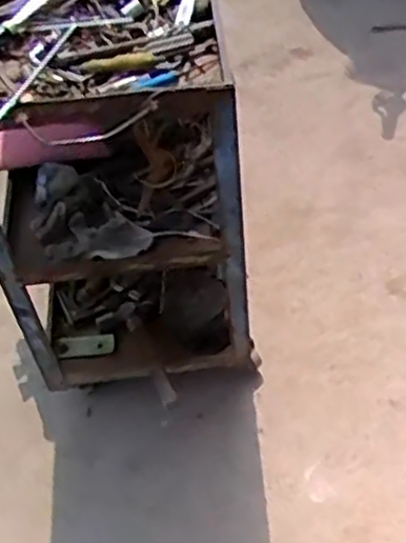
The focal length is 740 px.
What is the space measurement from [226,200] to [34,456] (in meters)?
0.624

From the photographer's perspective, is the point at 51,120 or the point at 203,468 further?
the point at 203,468

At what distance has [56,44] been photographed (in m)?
1.027

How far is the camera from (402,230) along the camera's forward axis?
5.526 feet

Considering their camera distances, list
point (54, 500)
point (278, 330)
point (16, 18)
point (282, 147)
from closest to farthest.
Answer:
point (16, 18)
point (54, 500)
point (278, 330)
point (282, 147)

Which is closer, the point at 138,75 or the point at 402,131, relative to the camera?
the point at 138,75

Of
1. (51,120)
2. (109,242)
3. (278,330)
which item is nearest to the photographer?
(51,120)

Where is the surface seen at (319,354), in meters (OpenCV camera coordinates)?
(0.236, 0.168, 1.487)

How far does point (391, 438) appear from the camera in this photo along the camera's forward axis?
4.456ft

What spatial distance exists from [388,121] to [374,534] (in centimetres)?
105.8

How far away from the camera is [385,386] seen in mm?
1448

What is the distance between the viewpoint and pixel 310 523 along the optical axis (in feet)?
4.165

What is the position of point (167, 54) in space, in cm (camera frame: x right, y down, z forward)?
(-4.6, -29.4, 103.5)

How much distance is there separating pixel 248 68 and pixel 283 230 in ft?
1.902

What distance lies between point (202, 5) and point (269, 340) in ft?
2.151

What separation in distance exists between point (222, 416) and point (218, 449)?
6.7 centimetres

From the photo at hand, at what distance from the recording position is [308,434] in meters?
1.382

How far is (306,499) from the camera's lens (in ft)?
4.275

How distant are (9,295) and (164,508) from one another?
455 millimetres

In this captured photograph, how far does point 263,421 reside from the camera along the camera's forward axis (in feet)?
4.578

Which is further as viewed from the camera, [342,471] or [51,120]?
[342,471]

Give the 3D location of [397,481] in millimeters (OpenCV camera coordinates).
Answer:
(353, 382, 1309)

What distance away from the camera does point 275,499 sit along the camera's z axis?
131.5 cm
